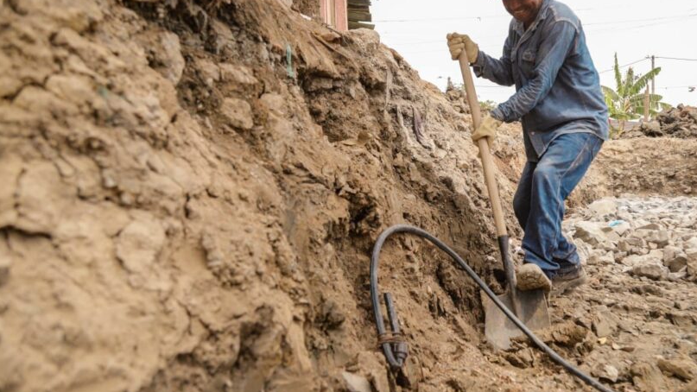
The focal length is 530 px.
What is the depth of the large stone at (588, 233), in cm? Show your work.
Edges: (574, 235), (605, 235)
True span ≈ 28.2 cm
Apparent span = 605 - 574 = 31 px
Depth = focal length × true span / apparent span = 530 × 28.2 / 31 = 482.1 cm
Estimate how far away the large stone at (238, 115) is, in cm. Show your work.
Edges: (220, 113), (252, 113)
True span ≈ 12.9 cm
Apparent span = 252 - 220 = 32 px
Depth = focal length × true span / apparent span = 530 × 12.9 / 32 = 213.7 cm
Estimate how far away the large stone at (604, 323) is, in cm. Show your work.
Edges: (603, 306), (603, 337)
True span ≈ 18.5 cm
Apparent span = 337 - 306 = 31 px
Depth = focal length × true span / apparent span = 530 × 18.5 / 31 = 316.3 cm
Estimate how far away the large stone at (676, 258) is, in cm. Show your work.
Edges: (674, 248), (674, 272)
True span ≈ 18.6 cm
Apparent span = 272 - 248 = 24 px
Depth = focal length × true span / apparent span = 530 × 18.6 / 24 = 410.8 cm
